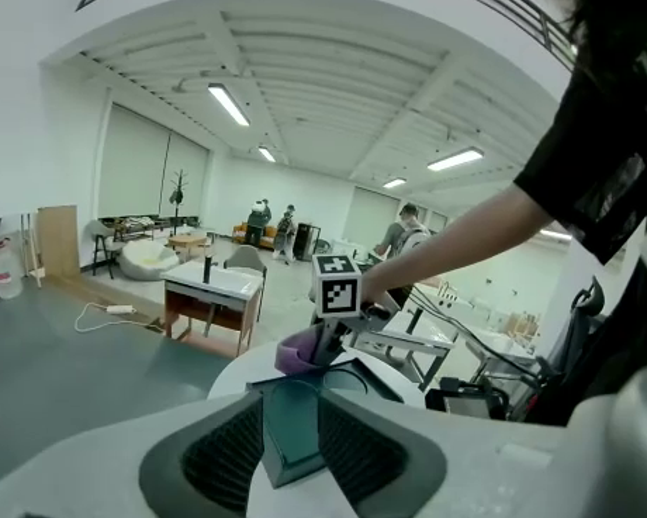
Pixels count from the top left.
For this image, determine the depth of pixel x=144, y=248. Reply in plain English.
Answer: Roughly 265 cm from the viewpoint.
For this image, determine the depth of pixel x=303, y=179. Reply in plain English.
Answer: Roughly 516 cm from the viewpoint.
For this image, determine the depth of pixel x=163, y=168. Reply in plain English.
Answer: Roughly 363 cm from the viewpoint.
